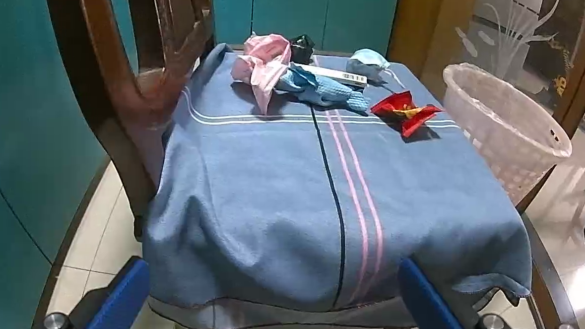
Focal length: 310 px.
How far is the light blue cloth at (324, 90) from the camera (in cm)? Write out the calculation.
Real size: about 4.1 cm
Edge pixels: (319, 105), (330, 77)
Size in pixels = sqrt((330 - 319)^2 + (105 - 77)^2) = 30 px
Depth = focal length * real size / size in pixels = 310 * 4.1 / 30 = 42.4 cm
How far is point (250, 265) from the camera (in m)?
0.245
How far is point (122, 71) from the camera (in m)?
0.178
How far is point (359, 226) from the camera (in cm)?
26.2
